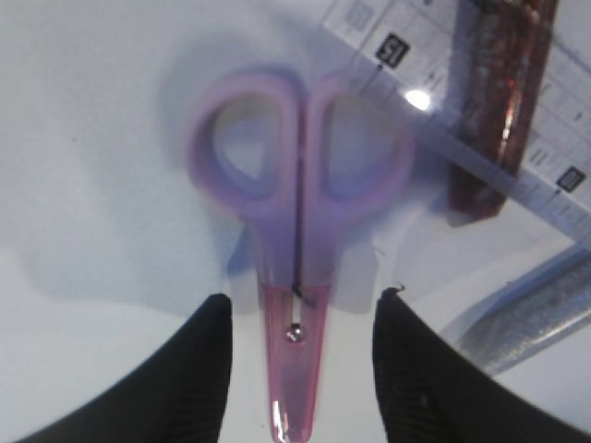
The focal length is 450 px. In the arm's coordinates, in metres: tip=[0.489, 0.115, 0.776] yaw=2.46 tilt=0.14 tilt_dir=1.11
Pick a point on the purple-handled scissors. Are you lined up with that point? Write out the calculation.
Purple-handled scissors: at (297, 232)
Where the gripper would land: (303, 310)
Error right in the picture: about -0.002 m
Error up in the picture: about 0.024 m
Picture right, in the arm's axes = (cos(yaw), sin(yaw)) = (cos(2.46), sin(2.46)) = (-0.777, 0.630)
Picture up, in the arm's axes = (-sin(yaw), cos(yaw)) = (-0.630, -0.777)
Move = error right * picture right + error up * picture up = -0.002 * (-0.777, 0.630) + 0.024 * (-0.630, -0.777) = (-0.014, -0.020) m
New position = tip + move = (0.489, 0.115) + (-0.014, -0.020) = (0.475, 0.095) m
Length of the move = sqrt((-0.014)^2 + (-0.020)^2) = 0.024 m
Lined up (within 0.02 m)? 0.024 >= 0.02, so no
